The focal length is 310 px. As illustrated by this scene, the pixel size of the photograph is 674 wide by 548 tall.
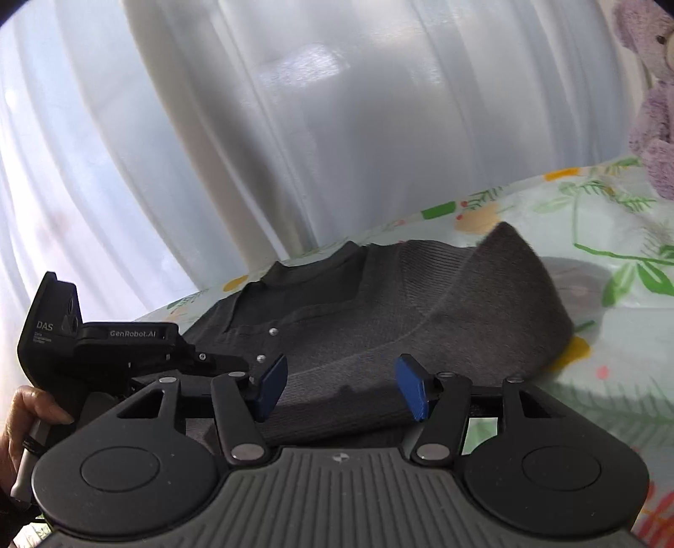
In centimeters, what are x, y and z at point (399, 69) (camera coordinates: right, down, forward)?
(9.3, -34.3, 40.5)

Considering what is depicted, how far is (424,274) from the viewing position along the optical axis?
32.0 centimetres

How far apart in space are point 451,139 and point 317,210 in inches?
10.71

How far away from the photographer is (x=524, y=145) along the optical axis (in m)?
0.433

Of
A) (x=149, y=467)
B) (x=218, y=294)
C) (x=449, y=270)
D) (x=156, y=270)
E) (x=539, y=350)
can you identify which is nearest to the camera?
(x=149, y=467)

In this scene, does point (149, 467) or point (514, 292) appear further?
point (514, 292)

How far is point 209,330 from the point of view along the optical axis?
46.4 cm

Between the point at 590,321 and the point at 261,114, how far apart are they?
1.769ft

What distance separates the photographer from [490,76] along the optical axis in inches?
14.98

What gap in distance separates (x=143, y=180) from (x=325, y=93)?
408mm

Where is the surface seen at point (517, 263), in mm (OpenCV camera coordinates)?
(116, -15, 183)

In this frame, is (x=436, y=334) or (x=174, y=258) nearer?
(x=436, y=334)

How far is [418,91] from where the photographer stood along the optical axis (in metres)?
0.423

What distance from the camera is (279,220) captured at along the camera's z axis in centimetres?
58.4

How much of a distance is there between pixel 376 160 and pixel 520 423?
0.506m

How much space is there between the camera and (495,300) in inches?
7.61

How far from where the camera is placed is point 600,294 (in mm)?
201

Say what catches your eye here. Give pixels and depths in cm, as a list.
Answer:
- folded sleeve (501, 286): 19.0 cm
- sweater (378, 303): 32.9 cm
- floral sheet (589, 379): 15.4 cm
